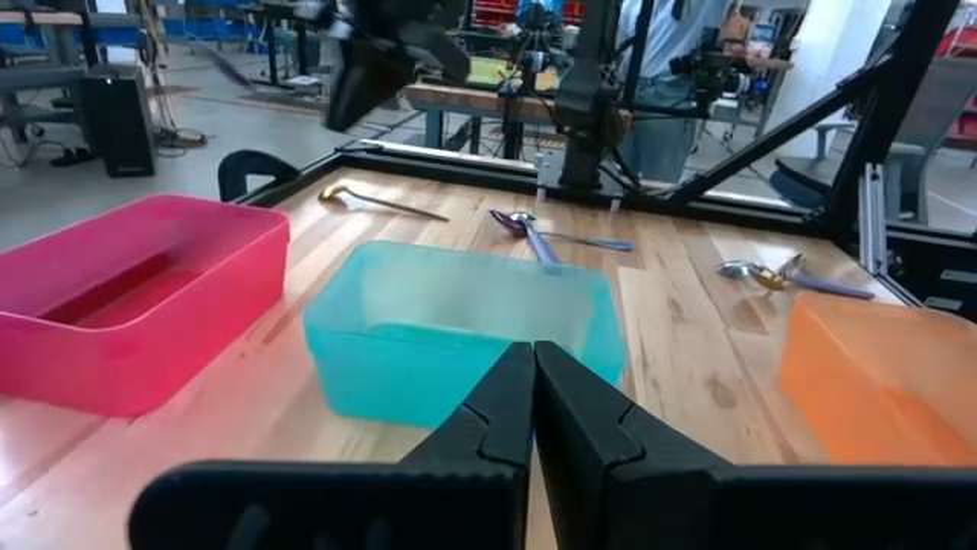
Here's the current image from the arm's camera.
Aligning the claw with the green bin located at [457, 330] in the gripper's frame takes 4.0 centimetres to the left and 12.6 centimetres down.
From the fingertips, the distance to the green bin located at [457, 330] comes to 30.7 centimetres.
